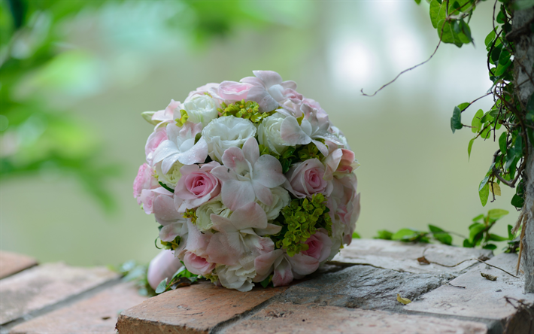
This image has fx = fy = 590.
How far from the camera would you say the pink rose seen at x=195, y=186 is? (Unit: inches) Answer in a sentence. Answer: The distance from the camera to the pink rose seen at x=195, y=186 is 23.6 inches.
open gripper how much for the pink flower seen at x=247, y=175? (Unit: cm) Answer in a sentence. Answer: To fit around the pink flower seen at x=247, y=175, the fingers should spread 6.7 centimeters.
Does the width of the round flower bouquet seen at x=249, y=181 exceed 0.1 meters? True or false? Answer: true
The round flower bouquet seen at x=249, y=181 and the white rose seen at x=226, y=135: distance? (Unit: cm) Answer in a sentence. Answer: Between the round flower bouquet seen at x=249, y=181 and the white rose seen at x=226, y=135, the distance is 5.5 centimeters.
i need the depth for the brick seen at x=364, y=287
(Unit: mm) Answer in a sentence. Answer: In camera coordinates, the brick seen at x=364, y=287 has a depth of 623 millimeters.
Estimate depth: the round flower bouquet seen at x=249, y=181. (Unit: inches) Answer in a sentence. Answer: The round flower bouquet seen at x=249, y=181 appears at a camera distance of 23.3 inches.
